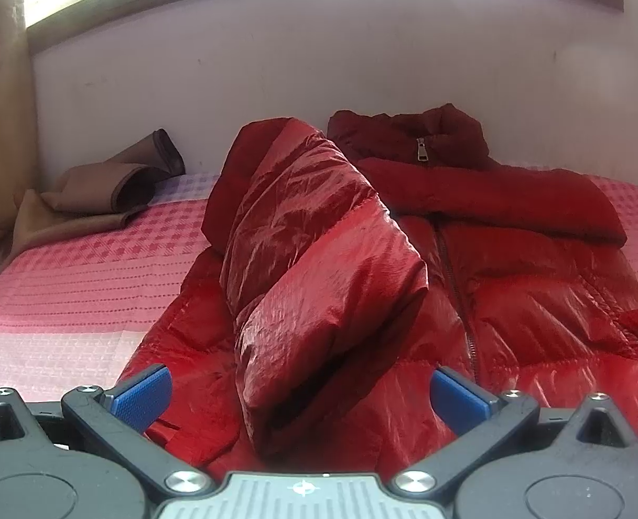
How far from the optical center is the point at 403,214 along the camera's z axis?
0.417 meters

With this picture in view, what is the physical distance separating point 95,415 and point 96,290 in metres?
0.404

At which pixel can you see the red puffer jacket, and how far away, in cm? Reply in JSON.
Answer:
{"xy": [542, 303], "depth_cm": 28.0}

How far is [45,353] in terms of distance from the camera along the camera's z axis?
0.329 metres

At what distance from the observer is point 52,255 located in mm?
506

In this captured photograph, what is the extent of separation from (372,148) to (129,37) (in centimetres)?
51.0

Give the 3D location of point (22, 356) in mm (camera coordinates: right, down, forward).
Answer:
(-320, 100, 324)

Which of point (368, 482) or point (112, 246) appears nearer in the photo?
point (368, 482)

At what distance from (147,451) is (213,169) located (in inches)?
27.54

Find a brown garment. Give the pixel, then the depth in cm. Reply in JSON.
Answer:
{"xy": [108, 192], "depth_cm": 56.1}

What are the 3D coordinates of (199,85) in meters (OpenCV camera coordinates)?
(-0.213, -0.321, 0.641)

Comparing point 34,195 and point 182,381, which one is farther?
point 34,195

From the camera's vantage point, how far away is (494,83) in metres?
0.593

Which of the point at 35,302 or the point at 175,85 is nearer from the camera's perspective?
the point at 35,302

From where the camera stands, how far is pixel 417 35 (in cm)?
57.2

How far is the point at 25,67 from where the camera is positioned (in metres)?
0.641

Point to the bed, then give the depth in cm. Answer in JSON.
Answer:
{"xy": [61, 286], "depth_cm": 43.1}

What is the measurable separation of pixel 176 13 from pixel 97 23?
0.177 meters

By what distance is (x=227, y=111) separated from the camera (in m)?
0.666

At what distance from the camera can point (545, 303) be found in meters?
0.279
